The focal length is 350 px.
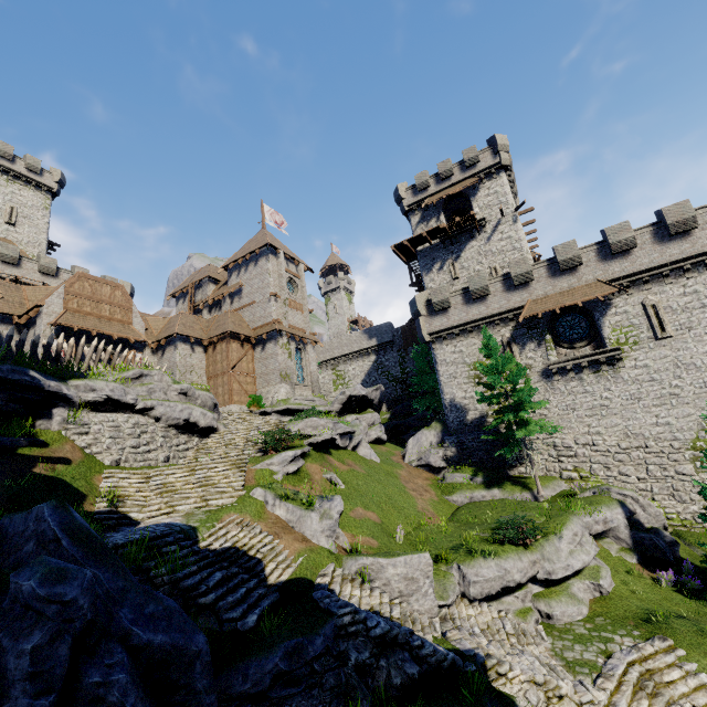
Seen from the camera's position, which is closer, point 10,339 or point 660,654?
point 660,654

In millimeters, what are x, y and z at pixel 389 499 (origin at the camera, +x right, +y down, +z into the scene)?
(1963, 8003, 19328)

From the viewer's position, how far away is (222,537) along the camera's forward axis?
11422 mm

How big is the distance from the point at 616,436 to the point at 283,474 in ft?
66.4

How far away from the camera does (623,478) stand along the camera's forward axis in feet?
68.2

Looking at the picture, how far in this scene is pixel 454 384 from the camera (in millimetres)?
27234

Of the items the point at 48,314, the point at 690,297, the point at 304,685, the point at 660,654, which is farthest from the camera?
the point at 48,314

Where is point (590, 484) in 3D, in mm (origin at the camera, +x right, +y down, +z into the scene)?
(14307, 7904, 21344)

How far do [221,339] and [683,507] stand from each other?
33868mm

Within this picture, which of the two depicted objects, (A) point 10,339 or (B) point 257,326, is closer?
(A) point 10,339

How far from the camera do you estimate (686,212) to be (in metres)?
21.2

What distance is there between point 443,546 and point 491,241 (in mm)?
27495

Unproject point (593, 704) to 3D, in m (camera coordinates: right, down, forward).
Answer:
(6.43, 9.39, 9.46)

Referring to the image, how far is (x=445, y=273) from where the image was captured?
34844mm

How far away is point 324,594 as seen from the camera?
9.60 metres

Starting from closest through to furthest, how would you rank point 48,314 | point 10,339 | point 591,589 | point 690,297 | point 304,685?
point 304,685
point 591,589
point 10,339
point 690,297
point 48,314

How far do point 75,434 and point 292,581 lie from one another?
37.4 feet

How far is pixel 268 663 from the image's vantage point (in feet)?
22.9

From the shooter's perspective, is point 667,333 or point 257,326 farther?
point 257,326

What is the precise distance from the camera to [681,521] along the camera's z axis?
1916cm

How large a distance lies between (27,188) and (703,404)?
6579 centimetres

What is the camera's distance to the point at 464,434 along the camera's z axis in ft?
85.1

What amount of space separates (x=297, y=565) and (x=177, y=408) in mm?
11777
